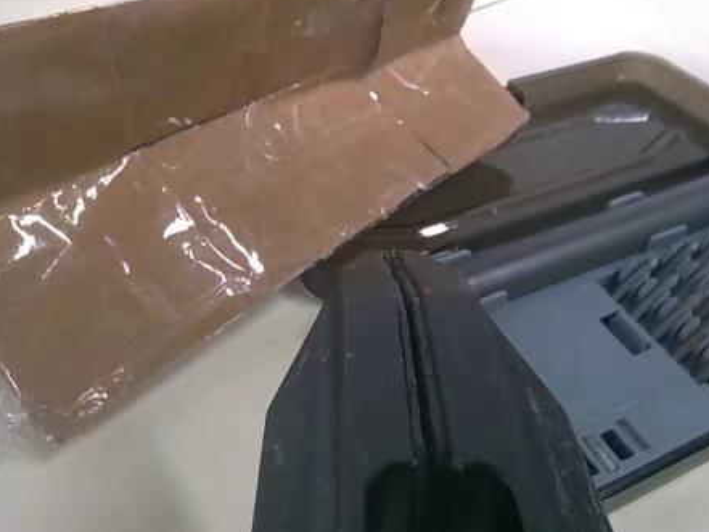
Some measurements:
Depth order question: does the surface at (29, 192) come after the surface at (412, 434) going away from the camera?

yes

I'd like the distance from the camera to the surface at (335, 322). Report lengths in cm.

7.5

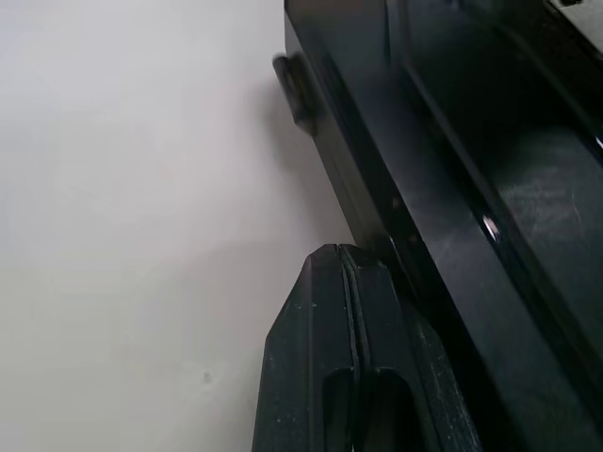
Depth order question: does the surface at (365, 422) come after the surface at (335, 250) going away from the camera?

no

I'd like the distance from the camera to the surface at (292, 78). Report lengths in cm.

11.0

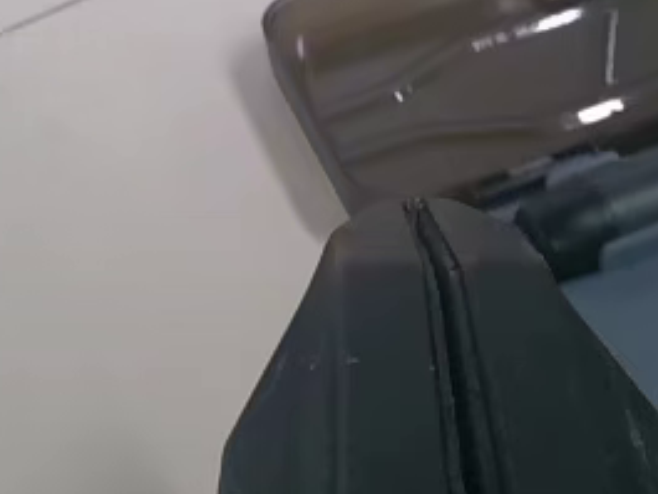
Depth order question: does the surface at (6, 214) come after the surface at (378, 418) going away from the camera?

yes

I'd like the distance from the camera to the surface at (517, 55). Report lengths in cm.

22.1

